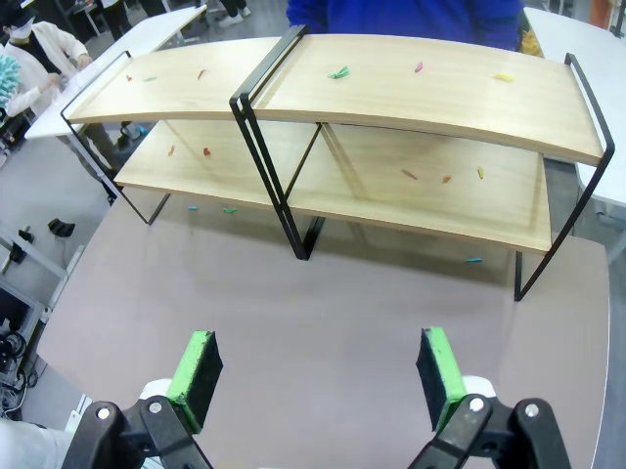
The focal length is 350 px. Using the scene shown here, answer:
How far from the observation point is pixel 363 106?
13.57 inches

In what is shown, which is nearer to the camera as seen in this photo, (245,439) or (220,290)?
(245,439)

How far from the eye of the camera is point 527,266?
56.1cm

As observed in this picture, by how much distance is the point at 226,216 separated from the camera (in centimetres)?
75.9

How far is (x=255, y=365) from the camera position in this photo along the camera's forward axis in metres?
0.57

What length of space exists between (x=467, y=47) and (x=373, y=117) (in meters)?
0.20

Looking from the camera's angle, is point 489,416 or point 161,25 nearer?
point 489,416

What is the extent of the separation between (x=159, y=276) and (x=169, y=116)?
393mm

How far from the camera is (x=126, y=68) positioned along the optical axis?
571mm

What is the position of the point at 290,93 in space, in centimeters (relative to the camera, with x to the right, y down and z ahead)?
(-2.7, -16.9, 38.0)

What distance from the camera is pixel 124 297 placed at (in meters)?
0.70

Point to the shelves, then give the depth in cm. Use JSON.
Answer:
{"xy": [390, 89], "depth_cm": 35.5}

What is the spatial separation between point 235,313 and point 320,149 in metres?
0.33

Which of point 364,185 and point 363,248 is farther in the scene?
point 363,248

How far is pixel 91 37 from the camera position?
14.593 ft

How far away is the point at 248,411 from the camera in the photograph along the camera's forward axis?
1.732ft

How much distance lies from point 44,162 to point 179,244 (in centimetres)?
346.7

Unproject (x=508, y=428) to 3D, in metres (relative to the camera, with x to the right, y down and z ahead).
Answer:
(0.053, 0.051, 0.076)
